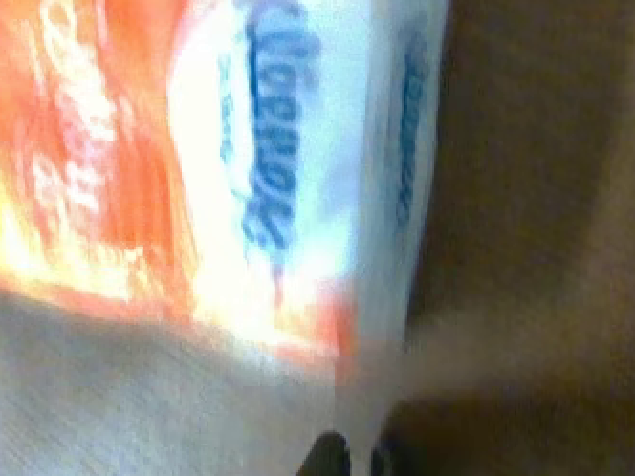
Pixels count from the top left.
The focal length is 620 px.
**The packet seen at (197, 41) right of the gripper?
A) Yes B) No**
B) No

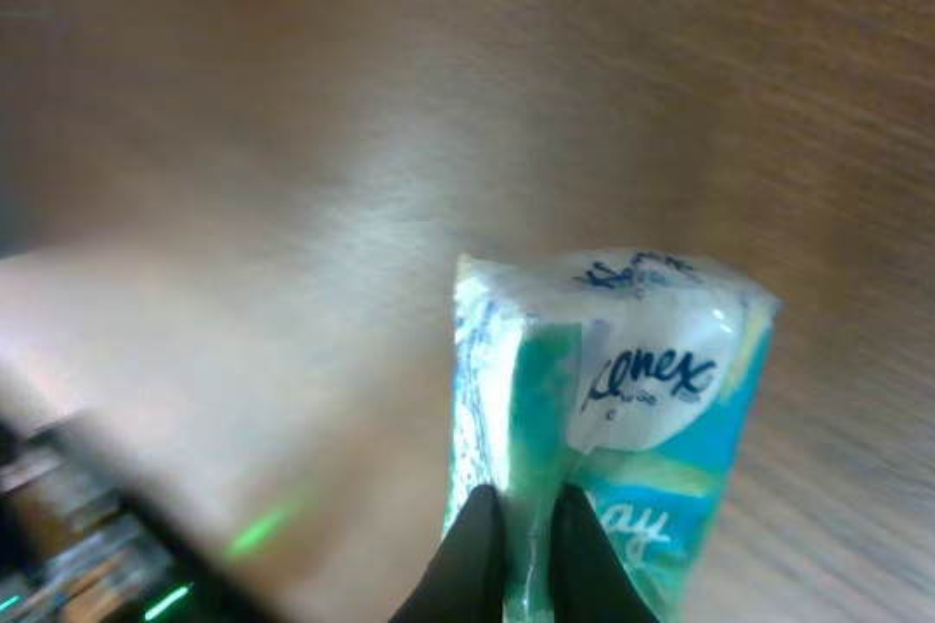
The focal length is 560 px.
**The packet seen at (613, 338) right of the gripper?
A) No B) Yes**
B) Yes

